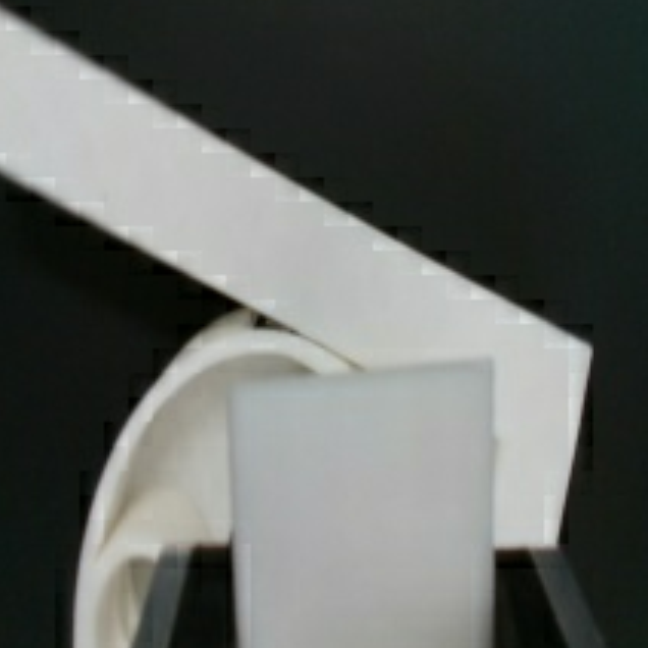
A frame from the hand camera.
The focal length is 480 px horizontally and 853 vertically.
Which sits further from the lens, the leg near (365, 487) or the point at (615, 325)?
the point at (615, 325)
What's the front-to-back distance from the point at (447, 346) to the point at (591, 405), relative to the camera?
3.2 centimetres
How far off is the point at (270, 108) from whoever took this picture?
15.0 centimetres
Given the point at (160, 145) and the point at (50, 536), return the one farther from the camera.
the point at (50, 536)
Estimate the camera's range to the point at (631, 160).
15.4 centimetres
